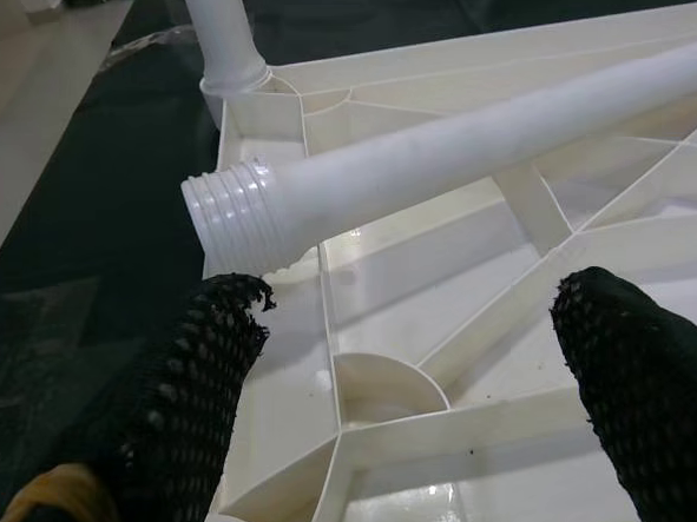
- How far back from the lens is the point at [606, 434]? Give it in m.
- 0.080 m
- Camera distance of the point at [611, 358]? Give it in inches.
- 3.1 in
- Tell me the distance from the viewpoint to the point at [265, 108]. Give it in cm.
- 31.9 cm
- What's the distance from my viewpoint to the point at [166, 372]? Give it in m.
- 0.068 m
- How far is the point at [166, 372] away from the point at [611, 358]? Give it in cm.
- 7.0 cm
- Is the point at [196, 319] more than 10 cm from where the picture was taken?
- Nope
